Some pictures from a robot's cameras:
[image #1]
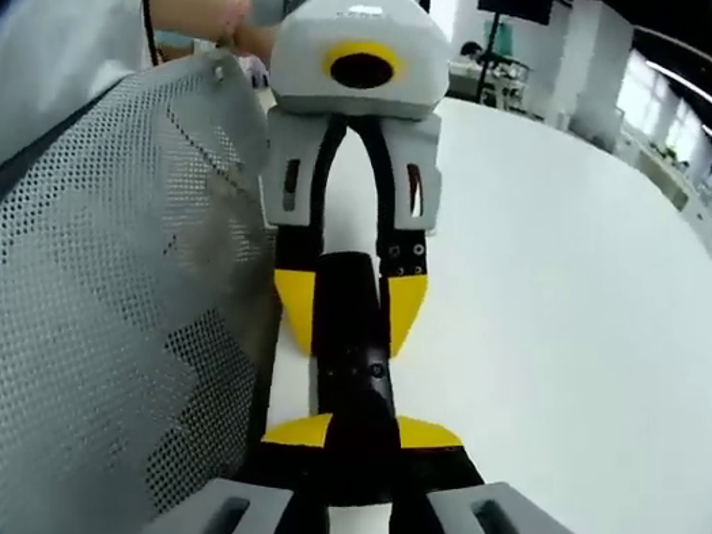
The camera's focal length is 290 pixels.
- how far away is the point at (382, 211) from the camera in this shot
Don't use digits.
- One hundred fifty-five millimetres.
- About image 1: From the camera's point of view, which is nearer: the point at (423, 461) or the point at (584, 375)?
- The point at (423, 461).
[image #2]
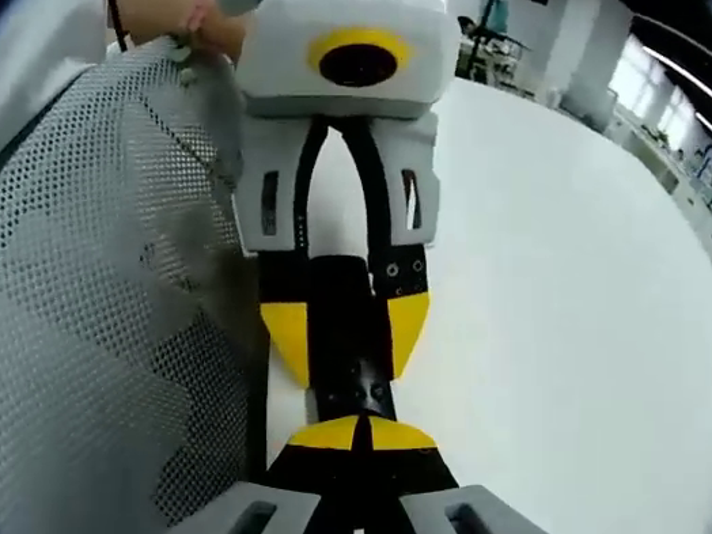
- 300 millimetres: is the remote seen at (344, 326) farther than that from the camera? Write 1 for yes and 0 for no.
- 0
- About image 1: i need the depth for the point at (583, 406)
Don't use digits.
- One hundred thirty-six millimetres.
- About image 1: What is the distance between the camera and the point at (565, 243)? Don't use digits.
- Two hundred forty-nine millimetres.
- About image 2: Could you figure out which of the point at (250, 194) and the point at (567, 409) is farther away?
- The point at (567, 409).
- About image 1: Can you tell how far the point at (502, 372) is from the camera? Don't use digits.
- One hundred fifty-six millimetres.
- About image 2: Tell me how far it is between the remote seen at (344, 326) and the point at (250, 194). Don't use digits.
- Eighty-six millimetres.
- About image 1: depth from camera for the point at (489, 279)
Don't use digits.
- Two hundred seven millimetres.
